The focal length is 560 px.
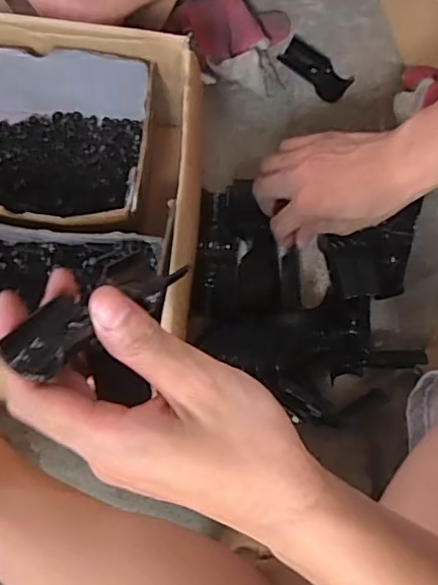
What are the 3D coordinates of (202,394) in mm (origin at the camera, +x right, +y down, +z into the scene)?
(-8, 42, 228)

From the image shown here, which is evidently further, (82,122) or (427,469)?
(82,122)

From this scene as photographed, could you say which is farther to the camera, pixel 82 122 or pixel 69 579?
pixel 82 122

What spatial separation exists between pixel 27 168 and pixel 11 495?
317 mm

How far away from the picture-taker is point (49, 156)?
0.567 m

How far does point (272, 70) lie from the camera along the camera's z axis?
62.5 centimetres

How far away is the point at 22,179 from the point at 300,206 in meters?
0.273

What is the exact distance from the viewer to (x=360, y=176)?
46.4cm

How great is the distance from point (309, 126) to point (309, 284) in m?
0.177

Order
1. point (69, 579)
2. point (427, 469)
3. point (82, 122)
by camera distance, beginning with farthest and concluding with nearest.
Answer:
1. point (82, 122)
2. point (427, 469)
3. point (69, 579)

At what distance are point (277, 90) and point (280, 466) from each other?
0.488 m

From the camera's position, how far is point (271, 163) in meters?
0.510

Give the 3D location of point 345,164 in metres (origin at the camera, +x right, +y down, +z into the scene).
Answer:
(0.100, -0.102, 0.471)

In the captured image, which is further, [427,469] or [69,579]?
[427,469]

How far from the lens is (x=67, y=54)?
50.4 centimetres

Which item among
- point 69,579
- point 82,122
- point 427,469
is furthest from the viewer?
point 82,122

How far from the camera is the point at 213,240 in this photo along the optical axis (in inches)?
23.13

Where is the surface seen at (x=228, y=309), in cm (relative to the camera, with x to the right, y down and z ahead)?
(0.7, 1.8, 56.8)

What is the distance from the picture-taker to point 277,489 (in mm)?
231

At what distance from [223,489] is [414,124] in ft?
1.119

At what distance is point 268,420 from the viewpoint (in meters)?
0.234

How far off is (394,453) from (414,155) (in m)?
0.288

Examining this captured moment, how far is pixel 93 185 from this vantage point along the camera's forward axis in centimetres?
56.5
